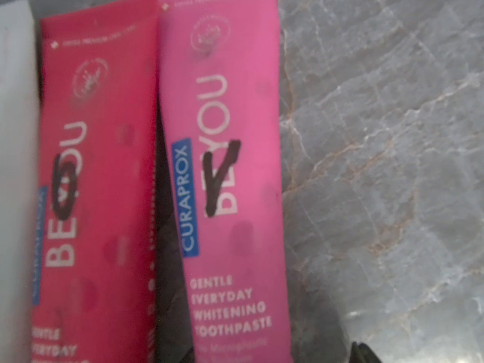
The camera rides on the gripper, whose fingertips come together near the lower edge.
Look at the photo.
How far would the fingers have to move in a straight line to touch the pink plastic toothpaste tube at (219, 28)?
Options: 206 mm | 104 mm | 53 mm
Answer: 104 mm
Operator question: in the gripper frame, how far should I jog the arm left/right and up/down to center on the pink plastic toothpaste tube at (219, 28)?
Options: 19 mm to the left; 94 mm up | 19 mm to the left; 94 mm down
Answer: 19 mm to the left; 94 mm up
